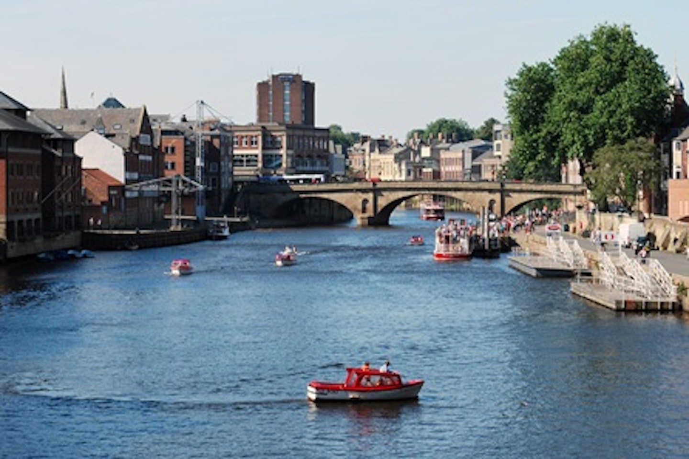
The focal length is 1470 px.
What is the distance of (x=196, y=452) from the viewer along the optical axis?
4953 cm

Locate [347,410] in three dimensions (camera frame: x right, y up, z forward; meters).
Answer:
(0.10, -6.88, 55.91)

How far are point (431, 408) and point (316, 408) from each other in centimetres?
440

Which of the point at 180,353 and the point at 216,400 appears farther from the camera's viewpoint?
the point at 180,353

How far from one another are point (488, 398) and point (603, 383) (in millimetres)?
5775

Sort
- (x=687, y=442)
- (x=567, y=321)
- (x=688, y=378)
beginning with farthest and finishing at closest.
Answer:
(x=567, y=321) → (x=688, y=378) → (x=687, y=442)

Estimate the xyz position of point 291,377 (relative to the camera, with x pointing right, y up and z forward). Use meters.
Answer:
(-2.24, -6.25, 62.16)

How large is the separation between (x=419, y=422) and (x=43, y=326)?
98.8 feet

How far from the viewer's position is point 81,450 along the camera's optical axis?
4988 centimetres

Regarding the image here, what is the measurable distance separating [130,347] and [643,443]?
94.5 ft

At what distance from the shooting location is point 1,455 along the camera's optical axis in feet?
162

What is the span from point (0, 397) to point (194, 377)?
842 cm

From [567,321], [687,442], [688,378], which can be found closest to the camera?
[687,442]

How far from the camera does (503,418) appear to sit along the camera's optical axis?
54469 millimetres

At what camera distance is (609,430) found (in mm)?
52500

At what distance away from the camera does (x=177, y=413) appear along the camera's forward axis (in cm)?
5509

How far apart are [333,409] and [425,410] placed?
348 cm

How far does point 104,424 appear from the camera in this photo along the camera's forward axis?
53.3 meters

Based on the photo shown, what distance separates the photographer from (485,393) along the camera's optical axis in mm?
58781

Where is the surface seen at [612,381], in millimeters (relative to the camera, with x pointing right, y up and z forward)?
(11129, -6306, 61094)

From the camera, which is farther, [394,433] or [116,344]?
[116,344]

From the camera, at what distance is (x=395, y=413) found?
182ft

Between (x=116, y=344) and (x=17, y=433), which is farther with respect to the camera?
(x=116, y=344)
